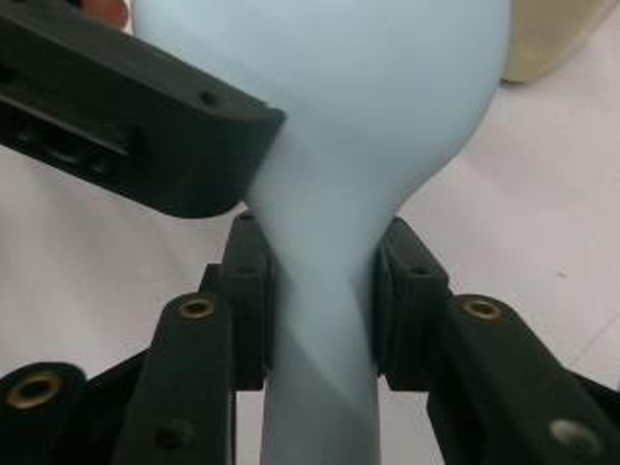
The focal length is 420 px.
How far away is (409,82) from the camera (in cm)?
6.5

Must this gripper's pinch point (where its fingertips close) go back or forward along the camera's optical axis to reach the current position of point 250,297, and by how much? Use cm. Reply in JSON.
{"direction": "back", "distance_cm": 4.1}

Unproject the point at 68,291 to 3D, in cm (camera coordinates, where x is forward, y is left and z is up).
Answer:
(19.0, 11.4, -2.8)

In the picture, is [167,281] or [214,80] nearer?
[214,80]

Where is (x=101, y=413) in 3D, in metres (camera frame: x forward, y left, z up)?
(0.059, 0.030, -0.026)

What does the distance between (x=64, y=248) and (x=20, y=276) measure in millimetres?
24

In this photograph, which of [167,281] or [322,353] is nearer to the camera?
[322,353]

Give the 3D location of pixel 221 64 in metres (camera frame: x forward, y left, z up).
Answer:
(0.062, 0.013, 0.025)

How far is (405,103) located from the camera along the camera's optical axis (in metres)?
0.066

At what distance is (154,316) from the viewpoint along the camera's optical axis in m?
0.187

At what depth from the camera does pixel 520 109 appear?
23.6 centimetres

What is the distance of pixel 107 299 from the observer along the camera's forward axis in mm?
190

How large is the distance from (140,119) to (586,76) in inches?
10.64

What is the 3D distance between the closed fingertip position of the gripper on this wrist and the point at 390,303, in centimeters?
3.9

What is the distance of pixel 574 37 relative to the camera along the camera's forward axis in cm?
21.1

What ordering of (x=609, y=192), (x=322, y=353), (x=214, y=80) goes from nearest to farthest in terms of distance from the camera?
(x=214, y=80) → (x=322, y=353) → (x=609, y=192)

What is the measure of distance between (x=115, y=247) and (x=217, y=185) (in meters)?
0.158

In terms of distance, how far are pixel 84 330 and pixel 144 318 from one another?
0.028 metres

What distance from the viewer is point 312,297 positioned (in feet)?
0.258

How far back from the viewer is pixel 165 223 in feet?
0.672

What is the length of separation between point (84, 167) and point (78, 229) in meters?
0.164

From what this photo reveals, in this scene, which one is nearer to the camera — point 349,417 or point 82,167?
point 82,167

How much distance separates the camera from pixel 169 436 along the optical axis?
4.6cm

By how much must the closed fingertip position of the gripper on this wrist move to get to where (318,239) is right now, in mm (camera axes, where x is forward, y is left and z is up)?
(-37, 0, 5)

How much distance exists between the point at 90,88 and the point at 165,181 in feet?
0.052

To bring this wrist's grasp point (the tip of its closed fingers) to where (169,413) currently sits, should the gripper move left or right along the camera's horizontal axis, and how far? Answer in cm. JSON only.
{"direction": "left", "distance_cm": 1.7}

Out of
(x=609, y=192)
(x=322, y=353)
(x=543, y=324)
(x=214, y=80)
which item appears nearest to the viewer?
(x=214, y=80)
